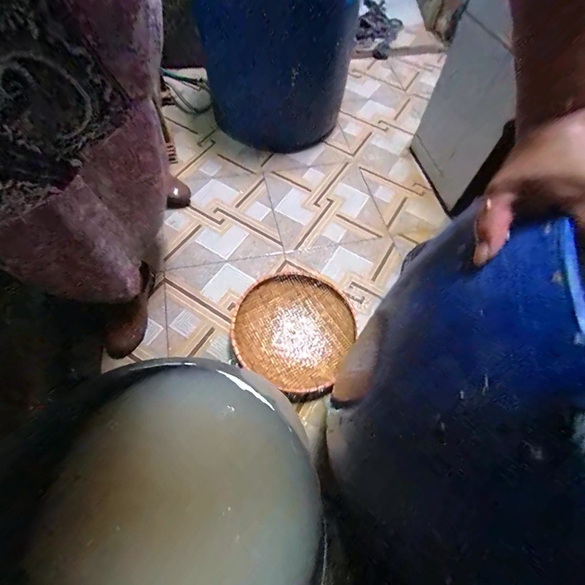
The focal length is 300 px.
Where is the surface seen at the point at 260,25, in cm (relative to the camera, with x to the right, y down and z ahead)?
(-12.0, -100.5, 114.4)

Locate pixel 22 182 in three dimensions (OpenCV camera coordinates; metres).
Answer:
(-0.178, -0.072, 0.200)

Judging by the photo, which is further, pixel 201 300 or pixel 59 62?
pixel 201 300

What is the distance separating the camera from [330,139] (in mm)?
1301

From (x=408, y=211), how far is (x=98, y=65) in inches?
45.82

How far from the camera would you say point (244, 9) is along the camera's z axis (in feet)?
3.652

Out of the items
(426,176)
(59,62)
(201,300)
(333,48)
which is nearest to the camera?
(59,62)

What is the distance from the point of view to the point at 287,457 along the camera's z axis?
1.975 ft

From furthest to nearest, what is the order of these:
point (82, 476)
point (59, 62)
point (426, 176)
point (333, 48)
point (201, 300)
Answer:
point (426, 176), point (333, 48), point (201, 300), point (82, 476), point (59, 62)

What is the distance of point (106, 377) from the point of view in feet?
2.682

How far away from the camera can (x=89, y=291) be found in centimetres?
69.0

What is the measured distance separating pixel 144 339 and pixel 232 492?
1.594 ft

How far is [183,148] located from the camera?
48.74 inches

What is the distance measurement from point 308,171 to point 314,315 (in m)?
0.644

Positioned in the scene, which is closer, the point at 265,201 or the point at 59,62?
the point at 59,62

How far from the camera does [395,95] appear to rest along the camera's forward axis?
1526mm

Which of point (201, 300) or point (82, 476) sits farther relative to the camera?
point (201, 300)

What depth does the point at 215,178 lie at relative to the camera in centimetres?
120.8

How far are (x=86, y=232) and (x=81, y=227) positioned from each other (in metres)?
0.017

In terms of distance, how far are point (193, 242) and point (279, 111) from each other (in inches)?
27.28

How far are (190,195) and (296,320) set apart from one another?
629 millimetres

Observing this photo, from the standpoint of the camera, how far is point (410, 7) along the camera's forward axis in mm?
1704

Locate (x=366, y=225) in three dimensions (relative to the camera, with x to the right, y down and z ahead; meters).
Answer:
(0.279, -0.251, 1.142)
